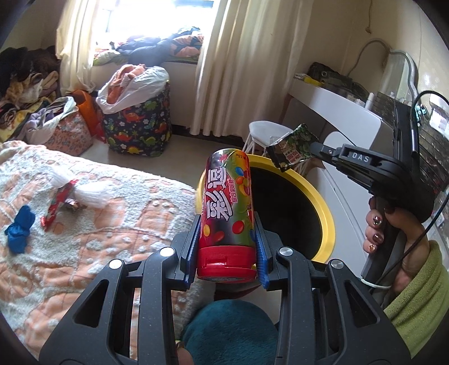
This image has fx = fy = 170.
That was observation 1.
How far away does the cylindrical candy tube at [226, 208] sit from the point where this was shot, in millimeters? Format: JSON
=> {"value_mm": 99}
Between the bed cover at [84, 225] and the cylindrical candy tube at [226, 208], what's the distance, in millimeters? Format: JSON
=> {"value_mm": 234}
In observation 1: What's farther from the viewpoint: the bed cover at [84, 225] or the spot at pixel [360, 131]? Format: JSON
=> {"value": "spot at pixel [360, 131]"}
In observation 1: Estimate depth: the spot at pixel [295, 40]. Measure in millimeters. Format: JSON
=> {"value_mm": 824}
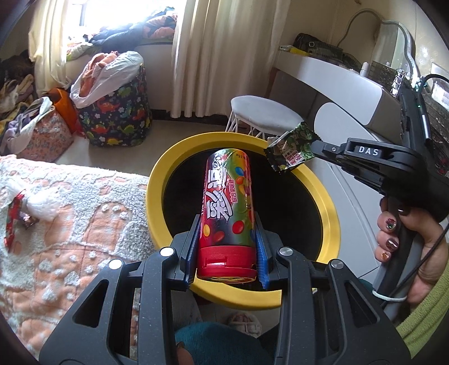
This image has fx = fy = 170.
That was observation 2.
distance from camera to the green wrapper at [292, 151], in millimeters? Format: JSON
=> {"value_mm": 212}
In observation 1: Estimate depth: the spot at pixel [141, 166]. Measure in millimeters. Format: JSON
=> {"value_mm": 1061}
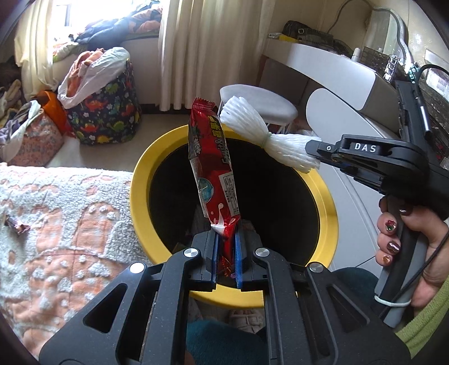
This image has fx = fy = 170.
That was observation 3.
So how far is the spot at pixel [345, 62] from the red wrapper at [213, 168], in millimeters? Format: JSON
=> {"value_mm": 585}
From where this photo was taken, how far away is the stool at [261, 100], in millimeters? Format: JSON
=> {"value_mm": 643}
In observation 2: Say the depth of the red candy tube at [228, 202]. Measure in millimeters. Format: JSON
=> {"value_mm": 101}
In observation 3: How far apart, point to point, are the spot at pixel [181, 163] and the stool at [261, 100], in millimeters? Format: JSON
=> {"value_mm": 539}
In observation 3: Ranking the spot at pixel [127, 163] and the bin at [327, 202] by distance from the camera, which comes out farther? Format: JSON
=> {"value": "spot at pixel [127, 163]"}
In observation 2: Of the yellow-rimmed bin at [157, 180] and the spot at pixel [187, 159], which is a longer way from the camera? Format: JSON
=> {"value": "spot at pixel [187, 159]"}
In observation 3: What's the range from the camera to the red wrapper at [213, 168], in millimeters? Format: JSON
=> {"value_mm": 105}
